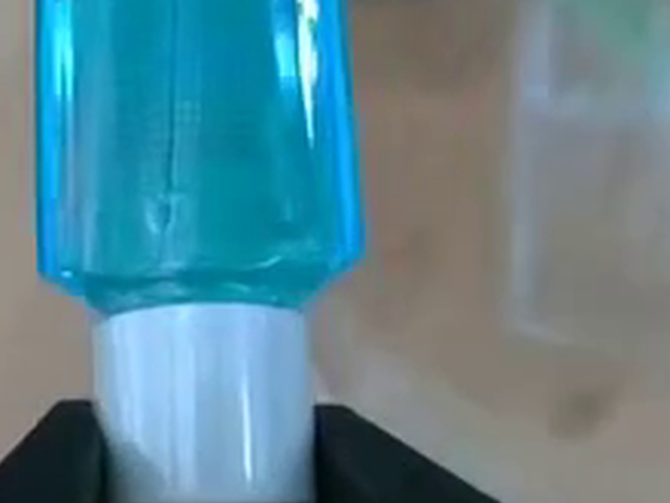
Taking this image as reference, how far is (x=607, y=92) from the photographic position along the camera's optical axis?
251 mm

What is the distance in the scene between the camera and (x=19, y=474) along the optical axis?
8.3cm

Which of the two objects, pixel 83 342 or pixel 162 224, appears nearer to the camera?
pixel 162 224

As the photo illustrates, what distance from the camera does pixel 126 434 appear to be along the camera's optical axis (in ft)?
0.296

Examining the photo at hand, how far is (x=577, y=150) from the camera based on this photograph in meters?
0.246

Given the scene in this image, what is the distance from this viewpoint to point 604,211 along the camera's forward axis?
23.8 centimetres

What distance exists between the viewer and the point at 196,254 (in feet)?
0.301

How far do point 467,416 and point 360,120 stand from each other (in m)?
0.081

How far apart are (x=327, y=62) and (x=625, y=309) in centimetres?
14.2

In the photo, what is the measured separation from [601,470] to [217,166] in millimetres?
144

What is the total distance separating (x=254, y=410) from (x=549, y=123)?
0.175 metres

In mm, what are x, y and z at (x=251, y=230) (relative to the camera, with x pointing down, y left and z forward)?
(-2, 8, 94)

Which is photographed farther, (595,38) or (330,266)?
(595,38)

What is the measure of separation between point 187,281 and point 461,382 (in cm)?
14.1

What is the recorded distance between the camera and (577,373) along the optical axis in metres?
0.222

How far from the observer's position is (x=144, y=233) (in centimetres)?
9.2

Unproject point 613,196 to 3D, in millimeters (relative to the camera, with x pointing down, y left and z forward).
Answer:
(-12, -60, 239)

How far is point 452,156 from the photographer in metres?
0.251

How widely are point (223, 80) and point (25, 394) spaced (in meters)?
0.166

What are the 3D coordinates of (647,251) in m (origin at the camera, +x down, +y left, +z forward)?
(0.000, -0.065, 0.232)
